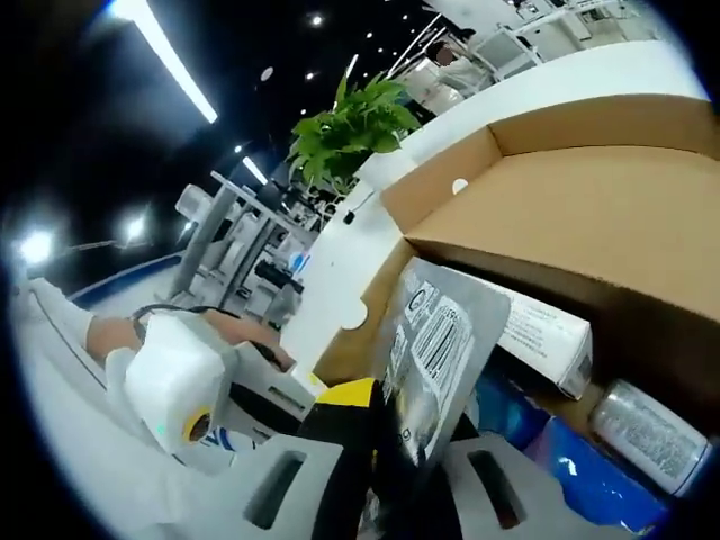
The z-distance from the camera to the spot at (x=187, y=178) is eight feet.
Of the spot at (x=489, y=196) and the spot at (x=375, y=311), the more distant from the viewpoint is the spot at (x=375, y=311).
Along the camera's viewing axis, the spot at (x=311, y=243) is seven feet out.
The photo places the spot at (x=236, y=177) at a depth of eleven feet.
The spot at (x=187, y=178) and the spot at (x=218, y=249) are four feet apart.
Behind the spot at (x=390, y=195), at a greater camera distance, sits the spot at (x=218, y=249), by eight feet.
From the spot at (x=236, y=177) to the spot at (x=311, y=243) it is eight feet.
